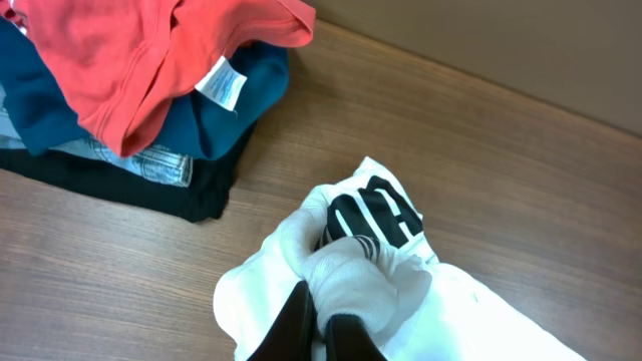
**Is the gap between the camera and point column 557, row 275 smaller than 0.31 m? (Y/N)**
N

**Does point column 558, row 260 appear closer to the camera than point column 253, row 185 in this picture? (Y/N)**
N

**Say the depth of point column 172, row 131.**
roughly 0.282 m

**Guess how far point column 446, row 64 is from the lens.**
roughly 0.464 m

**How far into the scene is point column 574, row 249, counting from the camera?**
roughly 0.442 m

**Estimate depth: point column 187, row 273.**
roughly 0.344 m

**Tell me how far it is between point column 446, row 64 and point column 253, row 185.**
roughly 0.322 m

